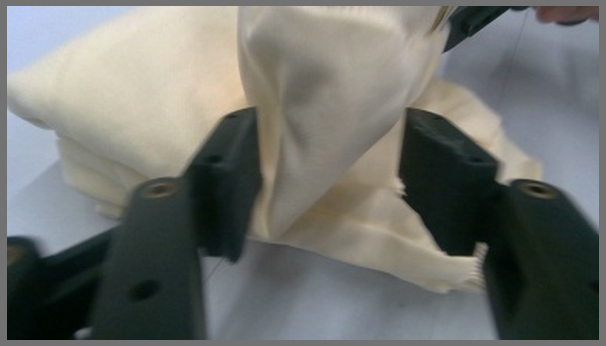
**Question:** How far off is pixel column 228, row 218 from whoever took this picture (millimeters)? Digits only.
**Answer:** 77

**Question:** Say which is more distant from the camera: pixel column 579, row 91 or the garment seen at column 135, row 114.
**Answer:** pixel column 579, row 91

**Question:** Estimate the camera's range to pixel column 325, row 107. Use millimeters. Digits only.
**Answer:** 89

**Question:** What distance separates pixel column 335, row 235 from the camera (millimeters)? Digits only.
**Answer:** 135

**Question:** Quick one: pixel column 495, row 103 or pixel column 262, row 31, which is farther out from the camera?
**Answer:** pixel column 495, row 103

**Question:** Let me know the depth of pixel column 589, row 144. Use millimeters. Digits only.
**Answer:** 230

